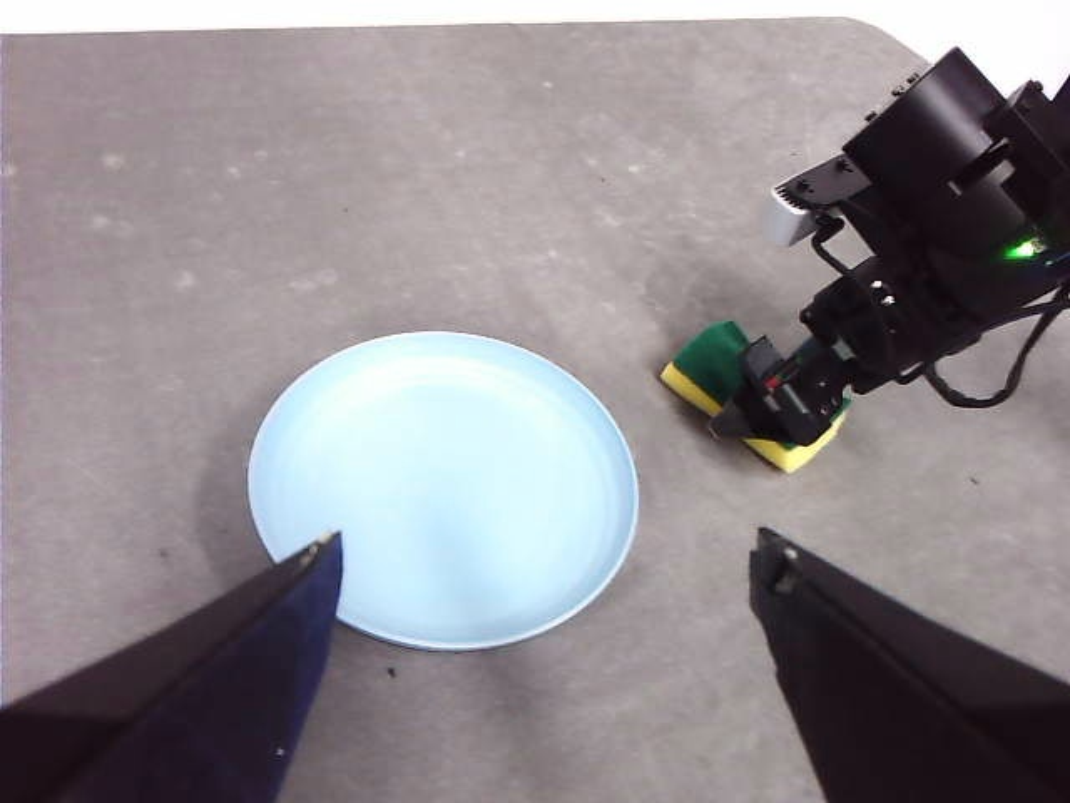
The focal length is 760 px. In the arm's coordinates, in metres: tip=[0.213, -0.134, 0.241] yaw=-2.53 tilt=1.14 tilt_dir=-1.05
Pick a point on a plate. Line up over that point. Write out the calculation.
Plate: pixel (470, 472)
Where the gripper would land: below the image
Error right in the image: about -0.003 m
Error up in the image: about 0.193 m
Image right, in the arm's axes = (cos(yaw), sin(yaw)) = (cos(-2.53), sin(-2.53)) = (-0.819, -0.574)
Image up, in the arm's axes = (-sin(yaw), cos(yaw)) = (0.574, -0.819)
Move = error right * image right + error up * image up = -0.003 * (-0.819, -0.574) + 0.193 * (0.574, -0.819) = (0.113, -0.156) m
New position = tip + move = (0.213, -0.134) + (0.113, -0.156) = (0.326, -0.290) m
Length of the move = sqrt(0.113^2 + (-0.156)^2) = 0.193 m
Lined up already (within 0.02 m)? 0.193 >= 0.02, so no
